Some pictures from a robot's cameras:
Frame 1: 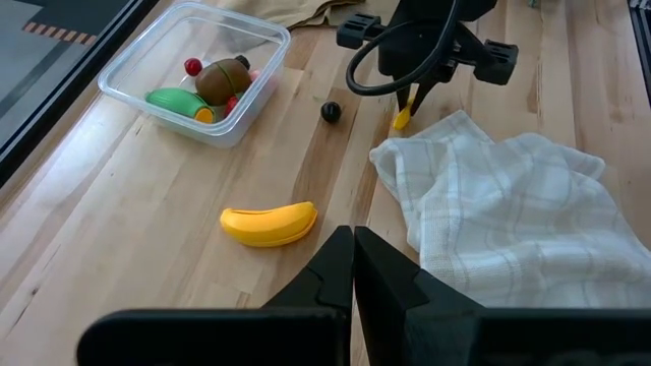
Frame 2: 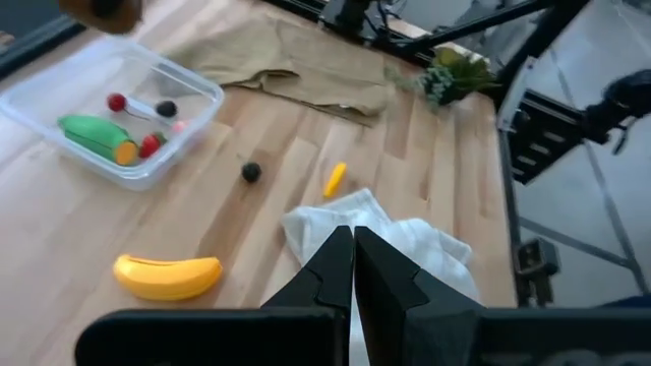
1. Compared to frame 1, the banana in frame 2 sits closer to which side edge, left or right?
Left.
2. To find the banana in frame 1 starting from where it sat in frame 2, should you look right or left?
Right.
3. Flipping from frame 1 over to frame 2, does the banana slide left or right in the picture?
Left.
